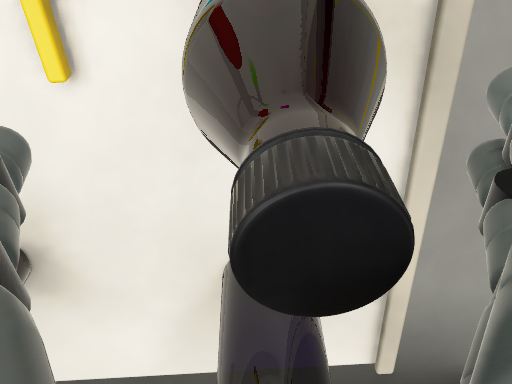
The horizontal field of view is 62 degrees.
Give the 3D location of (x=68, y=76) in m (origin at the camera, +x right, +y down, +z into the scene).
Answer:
(-0.153, -0.094, 0.351)

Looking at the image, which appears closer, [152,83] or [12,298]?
[12,298]

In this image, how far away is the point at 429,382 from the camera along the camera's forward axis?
2057 mm

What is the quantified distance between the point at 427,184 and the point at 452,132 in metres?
0.977

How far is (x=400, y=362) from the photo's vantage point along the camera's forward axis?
195.6 centimetres

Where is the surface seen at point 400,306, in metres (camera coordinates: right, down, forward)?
(0.175, 0.139, 0.520)

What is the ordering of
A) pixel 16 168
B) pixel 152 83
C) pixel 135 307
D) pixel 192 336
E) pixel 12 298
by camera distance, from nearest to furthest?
1. pixel 12 298
2. pixel 16 168
3. pixel 152 83
4. pixel 135 307
5. pixel 192 336

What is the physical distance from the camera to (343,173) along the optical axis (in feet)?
0.229

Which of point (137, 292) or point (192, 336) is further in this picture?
point (192, 336)

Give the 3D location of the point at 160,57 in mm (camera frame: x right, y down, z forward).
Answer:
(-79, -111, 355)

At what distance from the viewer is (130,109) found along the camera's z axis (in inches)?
14.99

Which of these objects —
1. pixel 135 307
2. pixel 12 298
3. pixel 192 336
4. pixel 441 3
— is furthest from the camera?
pixel 192 336

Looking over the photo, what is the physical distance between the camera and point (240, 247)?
7.5cm

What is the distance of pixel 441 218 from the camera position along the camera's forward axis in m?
1.473

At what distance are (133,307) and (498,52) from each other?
113.4 centimetres

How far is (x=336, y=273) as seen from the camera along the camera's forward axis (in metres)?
0.080

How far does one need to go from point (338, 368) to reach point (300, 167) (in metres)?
2.099

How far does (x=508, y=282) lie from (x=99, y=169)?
0.404m

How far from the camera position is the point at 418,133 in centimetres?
38.9

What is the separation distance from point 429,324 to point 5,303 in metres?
1.971

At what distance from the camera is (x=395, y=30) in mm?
347

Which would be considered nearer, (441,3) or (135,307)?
(441,3)

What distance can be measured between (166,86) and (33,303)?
13.22 inches
